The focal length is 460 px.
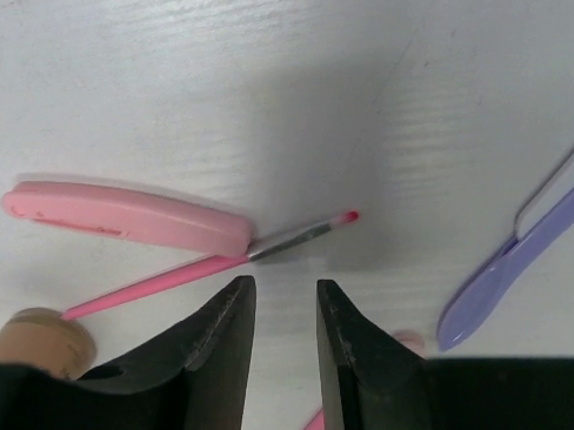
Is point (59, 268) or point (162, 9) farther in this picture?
point (59, 268)

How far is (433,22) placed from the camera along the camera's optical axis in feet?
0.380

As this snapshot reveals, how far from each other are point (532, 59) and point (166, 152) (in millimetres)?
104

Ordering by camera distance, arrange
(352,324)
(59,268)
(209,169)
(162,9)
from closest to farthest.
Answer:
(352,324) < (162,9) < (209,169) < (59,268)

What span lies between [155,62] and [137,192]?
41mm

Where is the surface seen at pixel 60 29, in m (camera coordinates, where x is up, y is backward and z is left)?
(0.049, -0.125, 0.060)

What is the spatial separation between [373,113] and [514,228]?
59 mm

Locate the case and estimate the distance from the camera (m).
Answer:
(126, 213), 0.150 m

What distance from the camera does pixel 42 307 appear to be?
0.175 m

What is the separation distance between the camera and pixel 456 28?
0.116m

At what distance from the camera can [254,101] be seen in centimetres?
13.0

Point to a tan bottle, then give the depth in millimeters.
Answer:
(31, 338), 162 millimeters

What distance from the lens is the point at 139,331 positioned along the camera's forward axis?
0.580 feet

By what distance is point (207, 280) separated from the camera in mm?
161

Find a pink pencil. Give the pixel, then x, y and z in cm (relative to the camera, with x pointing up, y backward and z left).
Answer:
(166,282), at (-2.4, -16.2, 4.2)

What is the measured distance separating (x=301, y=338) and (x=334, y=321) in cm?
7.4

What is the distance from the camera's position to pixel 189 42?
0.406 ft

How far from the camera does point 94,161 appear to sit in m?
0.143

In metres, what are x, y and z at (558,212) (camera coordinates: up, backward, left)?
(0.001, -0.136, -0.082)

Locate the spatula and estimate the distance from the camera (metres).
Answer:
(558, 219), 0.137 metres
